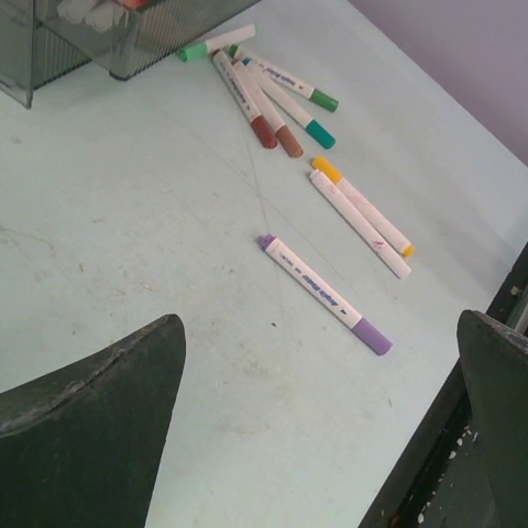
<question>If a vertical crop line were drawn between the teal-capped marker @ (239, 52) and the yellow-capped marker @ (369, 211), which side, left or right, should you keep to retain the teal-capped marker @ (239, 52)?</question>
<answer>left</answer>
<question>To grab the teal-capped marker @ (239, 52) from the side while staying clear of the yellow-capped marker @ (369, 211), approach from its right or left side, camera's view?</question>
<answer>left</answer>
